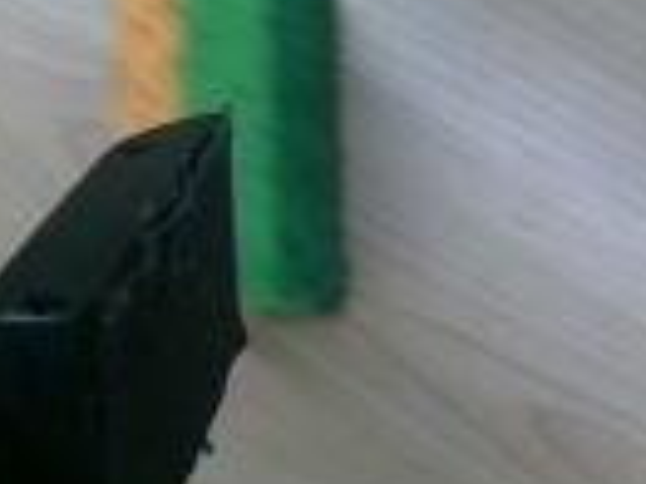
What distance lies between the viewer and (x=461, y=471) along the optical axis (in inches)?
8.89

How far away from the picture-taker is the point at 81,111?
24.2 centimetres

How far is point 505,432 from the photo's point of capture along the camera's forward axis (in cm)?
22.6

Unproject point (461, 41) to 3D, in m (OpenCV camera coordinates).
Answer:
(0.031, -0.045, 0.235)

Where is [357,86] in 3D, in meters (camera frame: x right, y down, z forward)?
(0.008, -0.035, 0.236)

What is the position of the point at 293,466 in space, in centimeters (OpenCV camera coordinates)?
(-0.5, 4.5, 23.0)

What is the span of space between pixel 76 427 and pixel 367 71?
0.173m

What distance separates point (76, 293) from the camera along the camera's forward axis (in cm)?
7.2

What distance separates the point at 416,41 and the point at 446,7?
1.0 centimetres

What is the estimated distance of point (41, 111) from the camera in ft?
0.796

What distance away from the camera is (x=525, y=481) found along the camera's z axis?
0.736 feet

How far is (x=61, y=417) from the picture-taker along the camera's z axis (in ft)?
0.237

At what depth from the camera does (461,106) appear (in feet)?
0.765

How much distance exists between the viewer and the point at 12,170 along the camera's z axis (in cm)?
24.2
